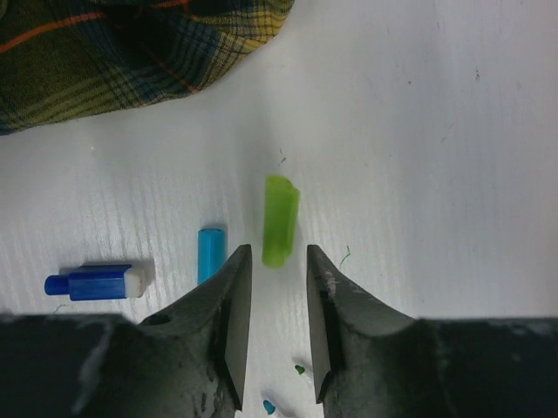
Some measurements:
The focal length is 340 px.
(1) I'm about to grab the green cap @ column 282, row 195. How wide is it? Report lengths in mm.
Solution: Probably around 15 mm.
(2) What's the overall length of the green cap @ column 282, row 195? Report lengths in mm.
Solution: 43 mm.
